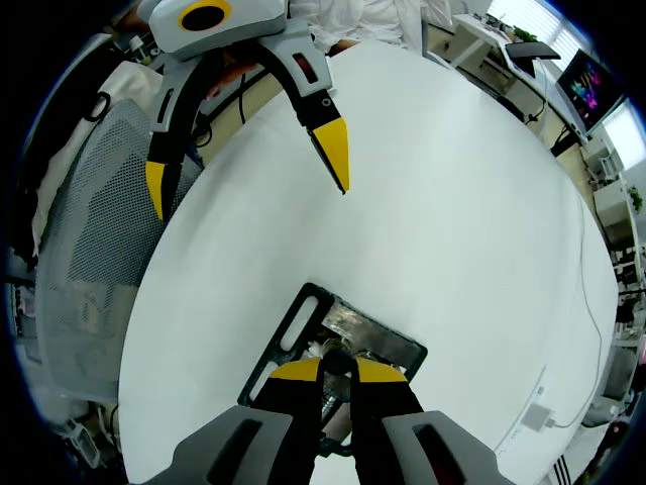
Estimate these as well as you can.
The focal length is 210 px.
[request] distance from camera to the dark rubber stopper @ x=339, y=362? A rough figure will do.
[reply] From the look of it, the dark rubber stopper @ x=339, y=362 is 118 millimetres from the camera.
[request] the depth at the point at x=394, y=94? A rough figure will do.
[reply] From the lens, the point at x=394, y=94 is about 240 millimetres away.
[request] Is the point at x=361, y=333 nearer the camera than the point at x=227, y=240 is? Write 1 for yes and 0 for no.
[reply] 1
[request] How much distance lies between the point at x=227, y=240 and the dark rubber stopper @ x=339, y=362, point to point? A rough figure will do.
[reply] Taking depth into account, the point at x=227, y=240 and the dark rubber stopper @ x=339, y=362 are 158 millimetres apart.
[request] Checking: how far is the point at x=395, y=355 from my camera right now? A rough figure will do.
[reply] The camera's distance to the point at x=395, y=355 comes out to 143 millimetres.
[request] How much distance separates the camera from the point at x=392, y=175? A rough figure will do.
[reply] The range from the camera to the point at x=392, y=175 is 214 millimetres.
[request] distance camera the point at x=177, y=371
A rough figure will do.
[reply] Along the camera's viewing axis, the point at x=177, y=371 is 172 millimetres out.
